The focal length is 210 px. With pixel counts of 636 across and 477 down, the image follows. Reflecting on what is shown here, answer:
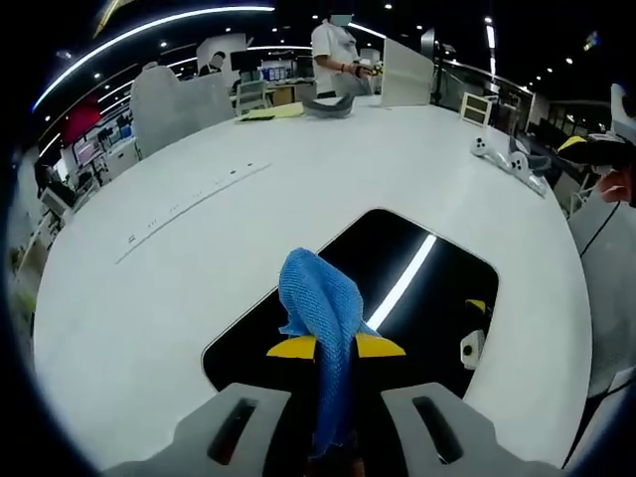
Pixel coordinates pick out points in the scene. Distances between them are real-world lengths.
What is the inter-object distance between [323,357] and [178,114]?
97.3 cm

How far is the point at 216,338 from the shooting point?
123 millimetres

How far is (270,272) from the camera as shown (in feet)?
0.563

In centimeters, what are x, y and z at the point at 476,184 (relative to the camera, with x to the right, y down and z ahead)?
(26.0, -10.4, 29.4)

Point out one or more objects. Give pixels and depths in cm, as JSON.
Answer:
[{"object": "round white worktop", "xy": [297, 169], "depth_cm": 30.5}, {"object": "bunched blue woven cleaning cloth", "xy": [320, 304], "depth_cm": 11.4}]

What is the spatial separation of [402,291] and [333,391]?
0.096m

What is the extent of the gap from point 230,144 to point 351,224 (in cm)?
41.4

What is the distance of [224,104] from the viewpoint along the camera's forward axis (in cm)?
70.5

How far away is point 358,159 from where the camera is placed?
1.089 ft

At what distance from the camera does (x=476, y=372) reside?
0.339ft

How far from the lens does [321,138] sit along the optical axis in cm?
41.5

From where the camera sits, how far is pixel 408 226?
0.205m

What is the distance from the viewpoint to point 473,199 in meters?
0.259

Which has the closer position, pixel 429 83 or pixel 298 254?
pixel 298 254

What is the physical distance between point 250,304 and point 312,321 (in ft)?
0.218

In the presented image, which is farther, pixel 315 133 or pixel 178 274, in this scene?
pixel 315 133

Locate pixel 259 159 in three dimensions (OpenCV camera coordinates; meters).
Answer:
(-0.125, -0.151, 0.344)

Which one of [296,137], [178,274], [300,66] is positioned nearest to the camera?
[178,274]
